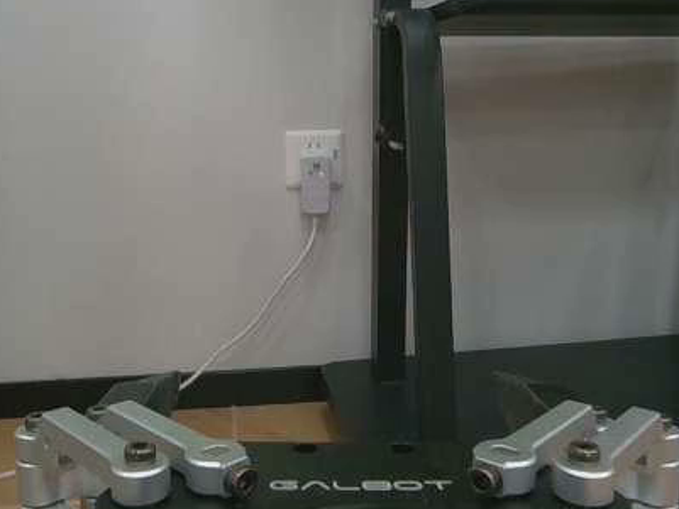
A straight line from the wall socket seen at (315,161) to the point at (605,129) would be eighteen inches long.
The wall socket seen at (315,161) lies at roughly thirty-seven inches from the camera.
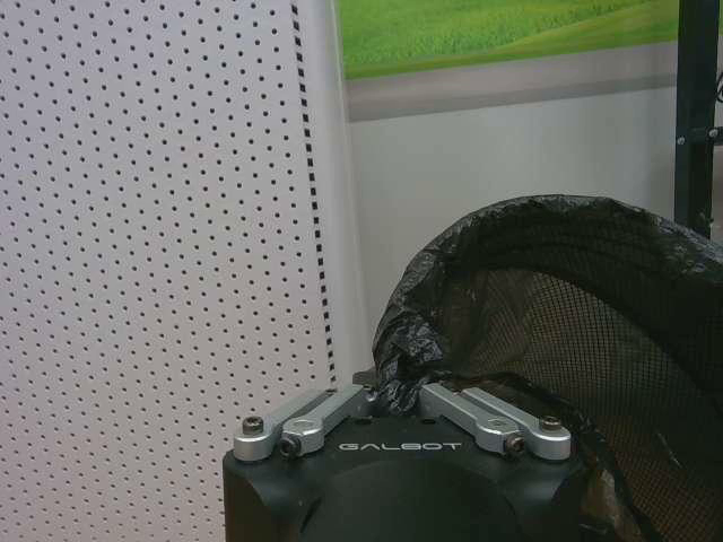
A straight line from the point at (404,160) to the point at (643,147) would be nineteen inches long.
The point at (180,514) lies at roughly nineteen inches from the camera.
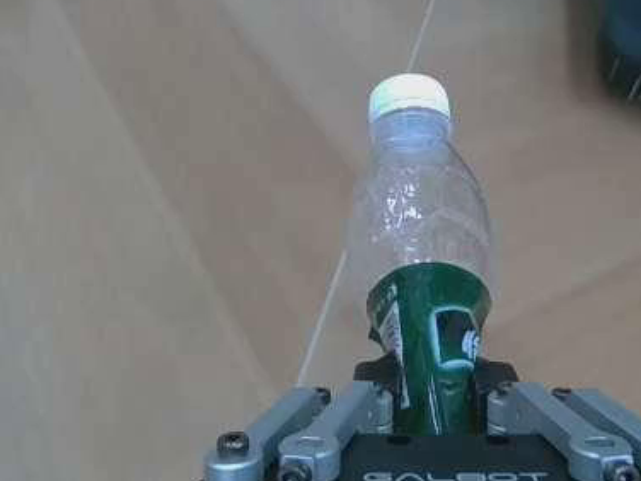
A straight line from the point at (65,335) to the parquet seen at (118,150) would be six inches long.
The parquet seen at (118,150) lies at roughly eighteen inches from the camera.
